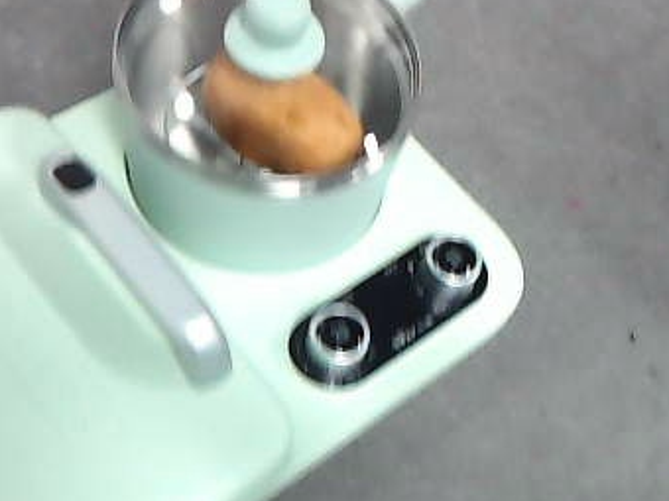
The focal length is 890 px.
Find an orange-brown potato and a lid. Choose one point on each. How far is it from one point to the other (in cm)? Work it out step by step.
Orange-brown potato: pixel (292, 126), depth ≈ 45.6 cm
Lid: pixel (10, 388), depth ≈ 42.1 cm
Offset in the image plane ≈ 18.6 cm
Depth offset = 45.6 - 42.1 = 3.5 cm
Straight-line distance = √(offset in the image plane² + depth offset²) = √(18.6² + 3.5²) = 18.9 cm
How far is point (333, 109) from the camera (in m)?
0.46
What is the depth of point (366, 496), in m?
0.52
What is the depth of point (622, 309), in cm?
59.4
